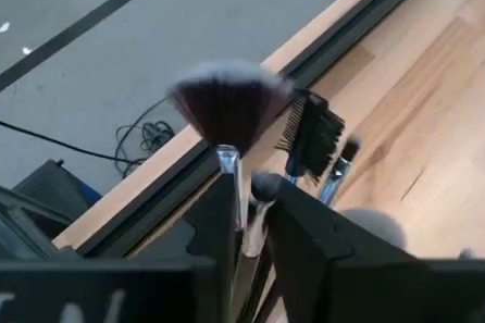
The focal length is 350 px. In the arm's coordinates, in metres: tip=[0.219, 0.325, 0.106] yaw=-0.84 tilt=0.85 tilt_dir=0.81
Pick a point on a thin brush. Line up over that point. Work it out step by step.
Thin brush: pixel (314, 127)
Spot straight below the gripper: (253, 254)
Error right in the picture ≈ 0.020 m
Error up in the picture ≈ 0.015 m
Picture right, in the arm's axes = (cos(yaw), sin(yaw)) = (cos(-0.84), sin(-0.84)) = (0.667, -0.745)
Picture up, in the arm's axes = (-sin(yaw), cos(yaw)) = (0.745, 0.667)
Move = error right × picture right + error up × picture up = 0.020 × (0.667, -0.745) + 0.015 × (0.745, 0.667) = (0.025, -0.005) m
Target = tip + move = (0.219, 0.325) + (0.025, -0.005) = (0.244, 0.320) m
Length of the move = √(0.025² + (-0.005)²) = 0.025 m
Lined up before the move (within 0.02 m)? 0.025 ≥ 0.02, so no
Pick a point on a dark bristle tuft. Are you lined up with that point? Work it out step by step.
Dark bristle tuft: pixel (229, 96)
Spot straight below the gripper: (253, 254)
Error right in the picture ≈ -0.006 m
Error up in the picture ≈ 0.028 m
Picture right, in the arm's axes = (cos(yaw), sin(yaw)) = (cos(-0.84), sin(-0.84)) = (0.667, -0.745)
Picture up, in the arm's axes = (-sin(yaw), cos(yaw)) = (0.745, 0.667)
Move = error right × picture right + error up × picture up = -0.006 × (0.667, -0.745) + 0.028 × (0.745, 0.667) = (0.017, 0.023) m
Target = tip + move = (0.219, 0.325) + (0.017, 0.023) = (0.236, 0.348) m
Length of the move = √(0.017² + 0.023²) = 0.029 m
Lined up (within 0.02 m)? 0.029 ≥ 0.02, so no
